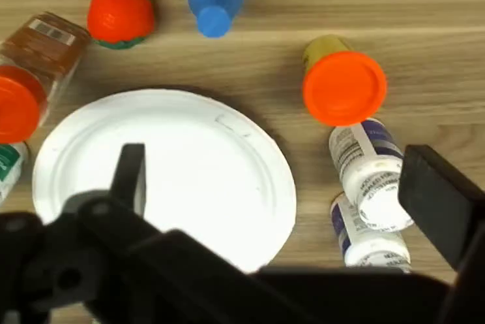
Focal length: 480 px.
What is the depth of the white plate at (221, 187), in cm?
38.7
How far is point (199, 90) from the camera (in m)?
0.37
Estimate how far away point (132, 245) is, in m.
0.10
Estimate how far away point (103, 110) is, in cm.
36.7
